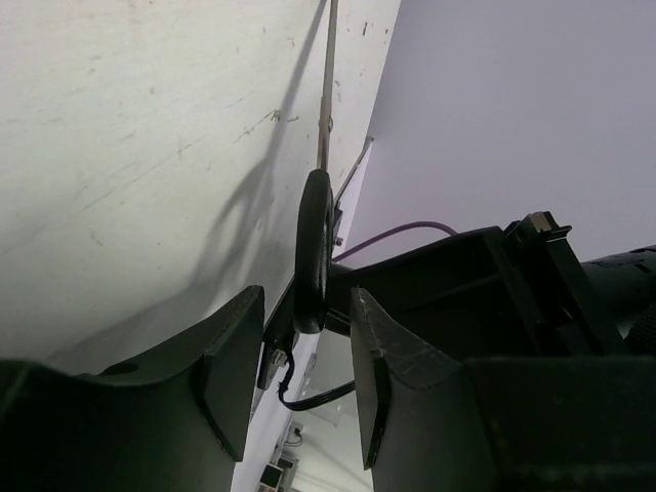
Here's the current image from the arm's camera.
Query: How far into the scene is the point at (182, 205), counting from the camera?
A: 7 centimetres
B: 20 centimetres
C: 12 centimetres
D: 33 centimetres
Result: C
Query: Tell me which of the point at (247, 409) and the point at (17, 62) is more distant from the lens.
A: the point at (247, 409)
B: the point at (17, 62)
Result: A
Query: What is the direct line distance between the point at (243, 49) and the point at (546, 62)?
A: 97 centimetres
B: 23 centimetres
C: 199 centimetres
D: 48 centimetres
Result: D
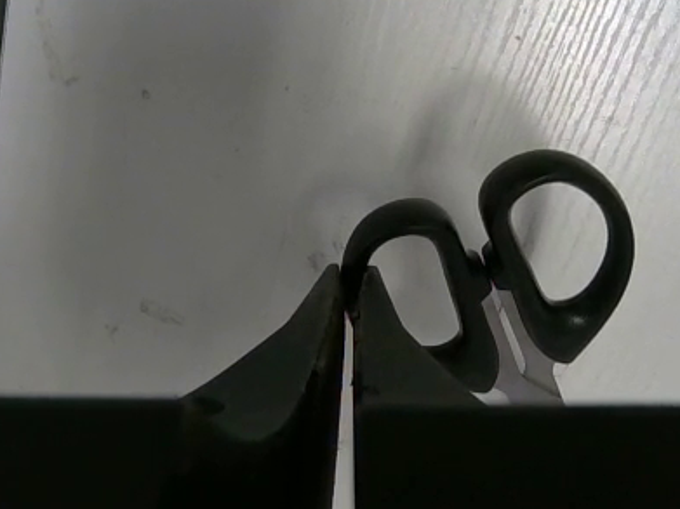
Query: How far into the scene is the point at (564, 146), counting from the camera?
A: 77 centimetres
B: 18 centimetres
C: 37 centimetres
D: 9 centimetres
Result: B
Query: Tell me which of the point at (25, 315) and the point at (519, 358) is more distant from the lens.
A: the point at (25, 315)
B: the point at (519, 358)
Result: A
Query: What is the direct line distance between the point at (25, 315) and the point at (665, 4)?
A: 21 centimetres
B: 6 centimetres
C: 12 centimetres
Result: A
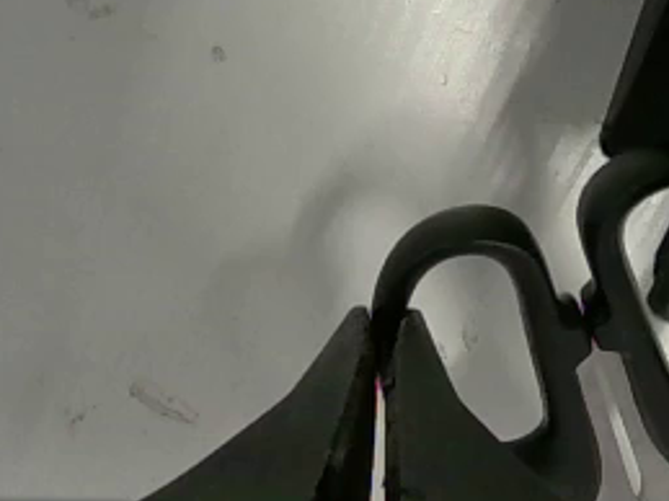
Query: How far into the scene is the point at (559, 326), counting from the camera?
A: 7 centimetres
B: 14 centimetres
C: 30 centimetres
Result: B
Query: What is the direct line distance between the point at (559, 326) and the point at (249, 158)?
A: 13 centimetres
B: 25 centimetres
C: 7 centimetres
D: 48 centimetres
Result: C
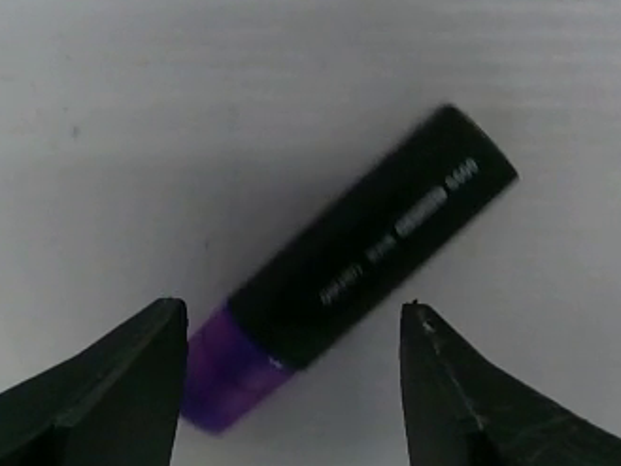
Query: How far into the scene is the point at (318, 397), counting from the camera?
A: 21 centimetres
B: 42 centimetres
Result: A
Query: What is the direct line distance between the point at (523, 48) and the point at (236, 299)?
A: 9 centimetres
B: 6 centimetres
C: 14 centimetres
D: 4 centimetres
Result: A
